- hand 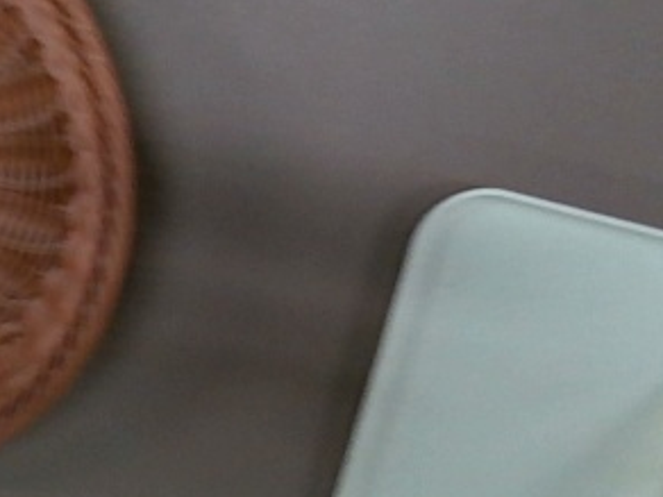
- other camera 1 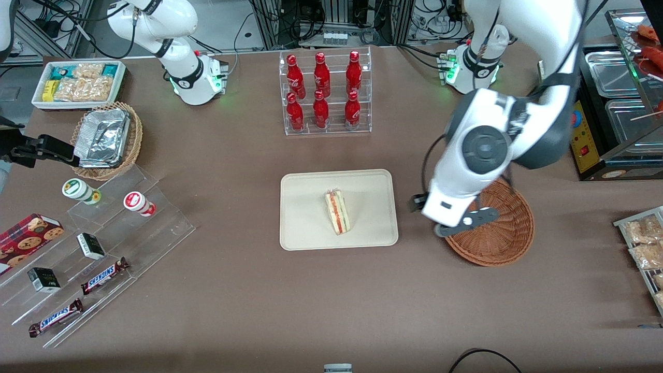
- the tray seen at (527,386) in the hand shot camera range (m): 0.438
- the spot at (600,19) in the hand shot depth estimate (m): 0.400
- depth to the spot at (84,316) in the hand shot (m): 0.364
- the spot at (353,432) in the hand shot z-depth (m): 0.444
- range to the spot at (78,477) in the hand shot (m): 0.448
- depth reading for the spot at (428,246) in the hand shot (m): 0.420
